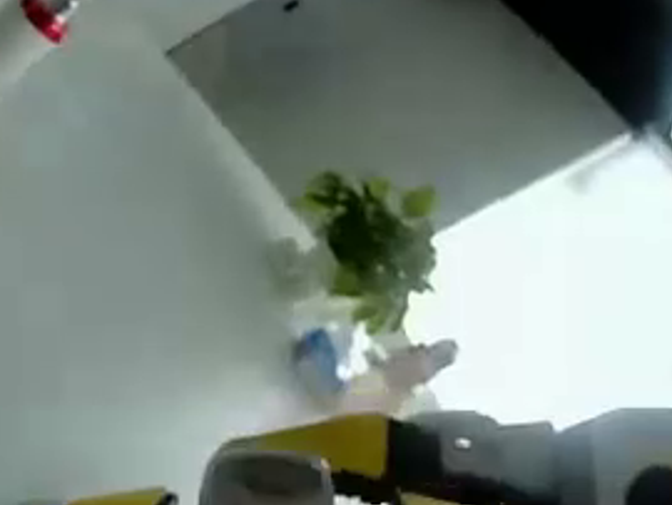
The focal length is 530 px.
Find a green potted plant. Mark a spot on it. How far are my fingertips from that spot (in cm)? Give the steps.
Where the fingertips would meet: pixel (276, 461), depth: about 12.4 cm
Green potted plant: pixel (374, 237), depth: about 113.6 cm
Forward = object depth - fingertip depth = 113.6 - 12.4 = 101.2 cm
Right of the fingertips: about 19.3 cm
Down from the fingertips: about -9.5 cm
Total distance = sqrt(forward^2 + right^2 + down^2) = sqrt(101.2^2 + 19.3^2 + (-9.5)^2) = 103.5 cm
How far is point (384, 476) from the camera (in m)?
0.143
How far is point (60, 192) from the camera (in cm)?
46.3
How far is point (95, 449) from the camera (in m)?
0.333
